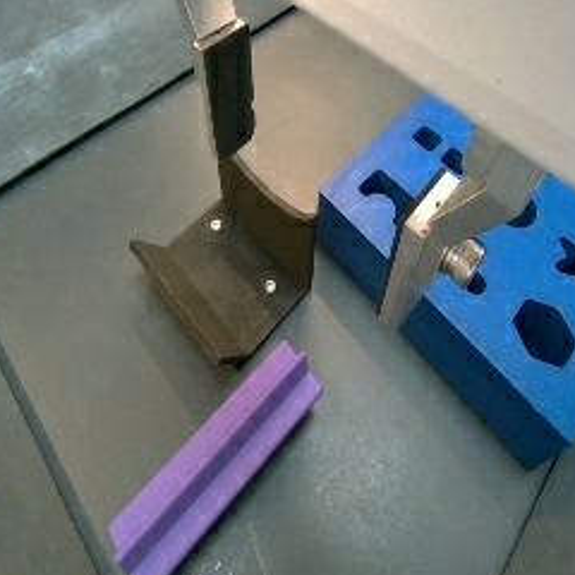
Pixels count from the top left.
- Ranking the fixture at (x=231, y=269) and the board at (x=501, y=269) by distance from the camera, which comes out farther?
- The fixture.
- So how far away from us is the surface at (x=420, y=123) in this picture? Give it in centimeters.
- Approx. 37.0 cm.
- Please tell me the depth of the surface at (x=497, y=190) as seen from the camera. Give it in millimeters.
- Approx. 89 mm.
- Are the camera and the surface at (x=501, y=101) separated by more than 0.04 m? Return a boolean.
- True
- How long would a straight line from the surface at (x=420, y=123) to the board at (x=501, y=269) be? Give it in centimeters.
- Approx. 14.1 cm.
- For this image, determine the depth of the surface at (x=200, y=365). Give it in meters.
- Approx. 0.308 m.
